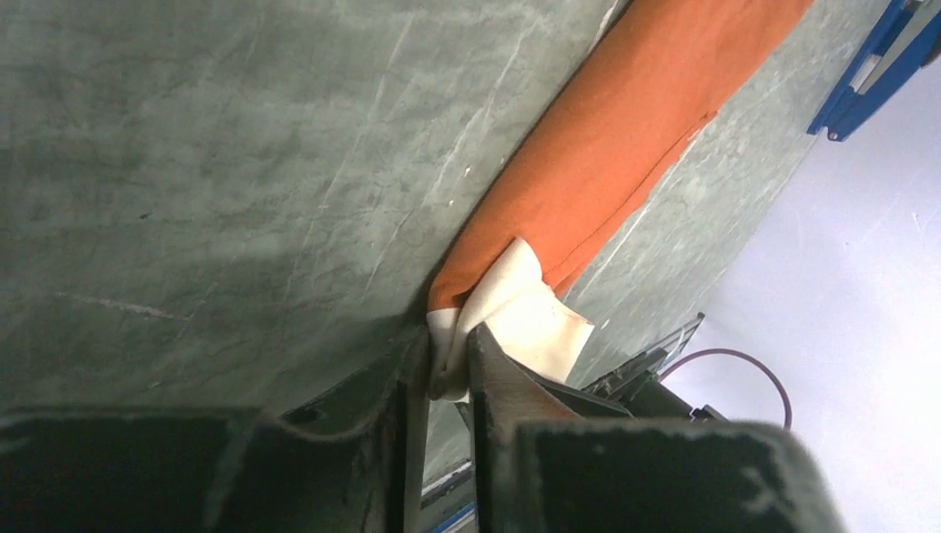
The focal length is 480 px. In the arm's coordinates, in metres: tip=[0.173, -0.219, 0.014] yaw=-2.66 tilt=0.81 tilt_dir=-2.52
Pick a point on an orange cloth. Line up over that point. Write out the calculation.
Orange cloth: at (680, 52)
Where the gripper would land: (449, 325)
Error right in the image: about 0.093 m
Error up in the image: about 0.061 m
Image right, in the arm's axes = (cos(yaw), sin(yaw)) = (cos(-2.66), sin(-2.66)) = (-0.886, -0.463)
Image up, in the arm's axes = (-sin(yaw), cos(yaw)) = (0.463, -0.886)
Move = error right * image right + error up * image up = 0.093 * (-0.886, -0.463) + 0.061 * (0.463, -0.886) = (-0.054, -0.097) m
New position = tip + move = (0.173, -0.219) + (-0.054, -0.097) = (0.119, -0.316) m
Distance to move = sqrt((-0.054)^2 + (-0.097)^2) = 0.111 m
Lined up already (within 0.02 m)? 0.111 >= 0.02, so no
